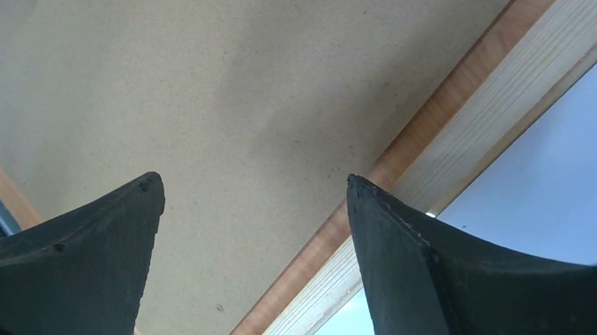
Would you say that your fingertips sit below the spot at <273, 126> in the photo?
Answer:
Yes.
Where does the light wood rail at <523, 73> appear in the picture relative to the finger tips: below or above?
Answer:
The light wood rail at <523, 73> appears above the finger tips in the picture.
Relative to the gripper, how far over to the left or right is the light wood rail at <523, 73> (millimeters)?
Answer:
Maybe 86 millimeters right.
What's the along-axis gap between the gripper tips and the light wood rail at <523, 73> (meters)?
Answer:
About 0.011 meters, forward only.
